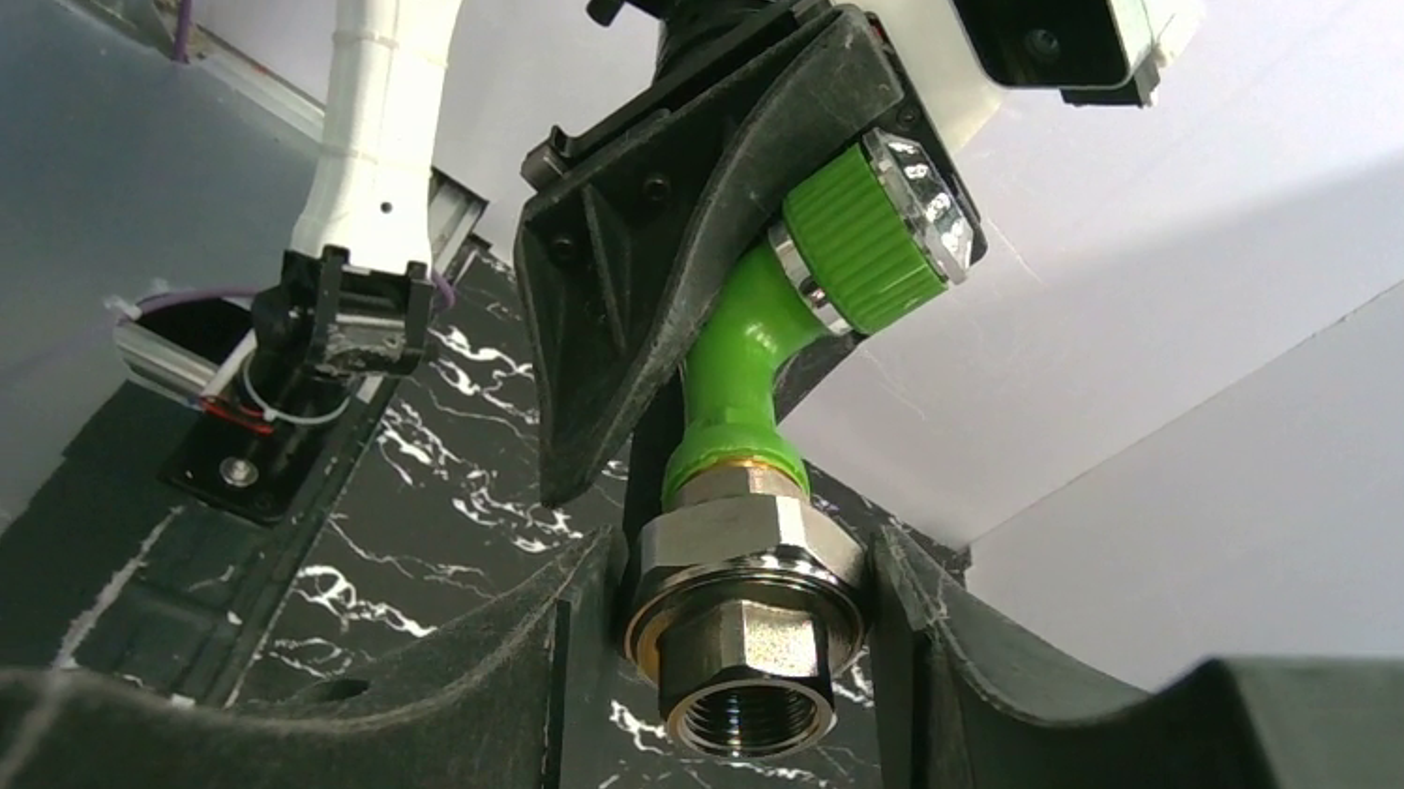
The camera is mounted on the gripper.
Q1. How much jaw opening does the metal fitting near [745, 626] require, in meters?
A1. 0.035 meters

